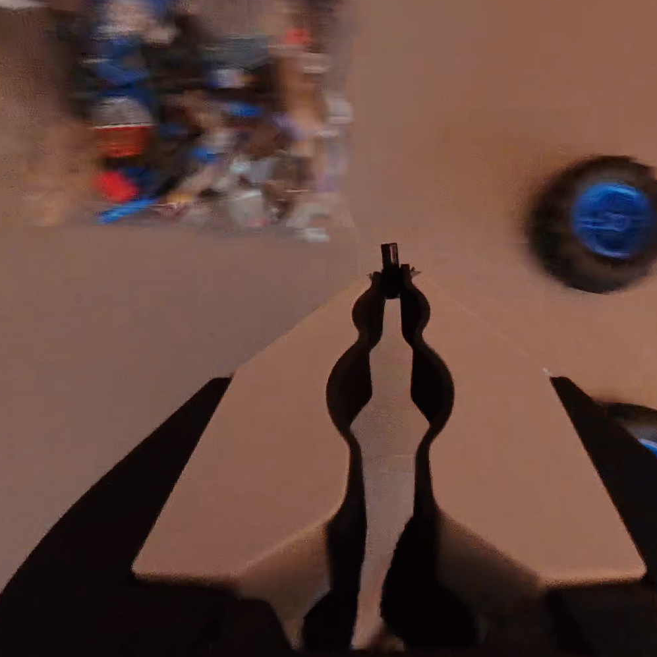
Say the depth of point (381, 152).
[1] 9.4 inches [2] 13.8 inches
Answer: [1]
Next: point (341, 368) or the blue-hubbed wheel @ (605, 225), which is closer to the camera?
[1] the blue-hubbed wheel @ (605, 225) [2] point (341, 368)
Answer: [2]
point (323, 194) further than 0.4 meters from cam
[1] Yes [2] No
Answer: [2]
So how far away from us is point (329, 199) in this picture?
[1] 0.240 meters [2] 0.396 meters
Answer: [1]
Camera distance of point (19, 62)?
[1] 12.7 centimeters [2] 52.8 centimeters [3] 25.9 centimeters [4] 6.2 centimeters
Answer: [3]
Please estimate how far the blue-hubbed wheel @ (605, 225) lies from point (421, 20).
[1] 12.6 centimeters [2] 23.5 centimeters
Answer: [1]
